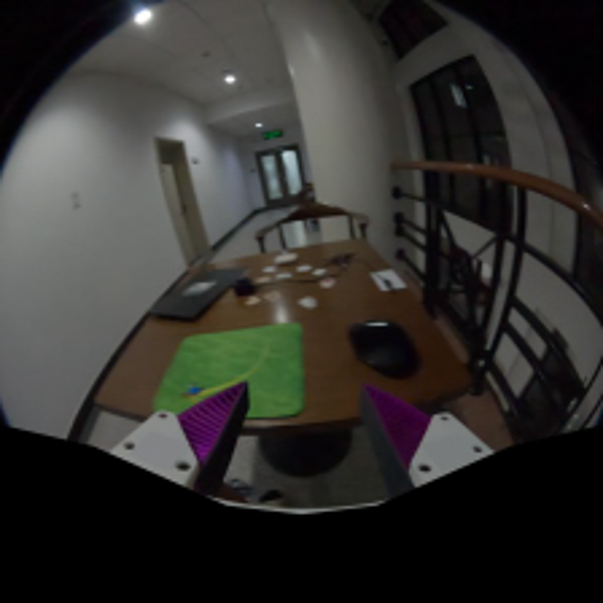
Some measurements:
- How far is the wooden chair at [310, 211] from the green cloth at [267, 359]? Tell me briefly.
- Straight line: 49.1 in.
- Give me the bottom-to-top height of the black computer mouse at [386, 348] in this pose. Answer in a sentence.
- It stands 2.5 in high.
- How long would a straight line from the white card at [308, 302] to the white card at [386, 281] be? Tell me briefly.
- Somewhere around 7.8 in.
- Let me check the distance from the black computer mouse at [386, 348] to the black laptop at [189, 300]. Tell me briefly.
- Just about 21.0 in.
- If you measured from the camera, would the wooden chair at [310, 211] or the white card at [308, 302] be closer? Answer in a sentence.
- The white card is closer.
